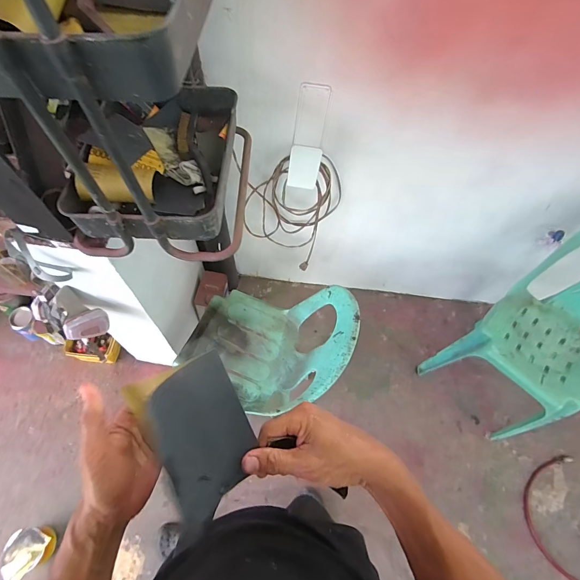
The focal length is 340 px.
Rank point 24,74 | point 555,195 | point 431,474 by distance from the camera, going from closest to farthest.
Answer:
point 24,74
point 555,195
point 431,474

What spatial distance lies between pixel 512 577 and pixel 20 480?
1.80 metres

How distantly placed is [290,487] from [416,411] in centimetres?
58.2

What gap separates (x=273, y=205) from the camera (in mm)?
1206

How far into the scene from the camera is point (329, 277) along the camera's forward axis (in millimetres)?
1631

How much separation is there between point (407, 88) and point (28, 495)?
185.4 cm

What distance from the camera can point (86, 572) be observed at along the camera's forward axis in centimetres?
30.2

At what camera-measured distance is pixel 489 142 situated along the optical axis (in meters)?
1.07

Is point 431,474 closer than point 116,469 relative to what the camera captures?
No

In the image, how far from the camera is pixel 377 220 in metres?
1.38

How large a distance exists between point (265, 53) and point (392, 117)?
38.9 cm

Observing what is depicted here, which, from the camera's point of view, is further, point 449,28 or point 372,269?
point 372,269

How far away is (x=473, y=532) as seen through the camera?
1.20 m

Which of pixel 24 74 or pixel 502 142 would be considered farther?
pixel 502 142

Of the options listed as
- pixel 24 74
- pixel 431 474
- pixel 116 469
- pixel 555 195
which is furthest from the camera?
pixel 431 474

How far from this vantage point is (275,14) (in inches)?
32.29

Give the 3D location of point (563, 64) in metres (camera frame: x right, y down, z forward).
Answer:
(0.632, -0.522, 0.838)

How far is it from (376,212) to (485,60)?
560mm

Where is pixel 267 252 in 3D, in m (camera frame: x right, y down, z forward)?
(-0.115, -0.181, 1.656)

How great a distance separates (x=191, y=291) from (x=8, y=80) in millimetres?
1036

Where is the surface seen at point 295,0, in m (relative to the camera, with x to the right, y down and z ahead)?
(0.010, -0.664, 0.800)

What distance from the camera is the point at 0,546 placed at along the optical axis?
44.22 inches

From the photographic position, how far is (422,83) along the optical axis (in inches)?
36.04
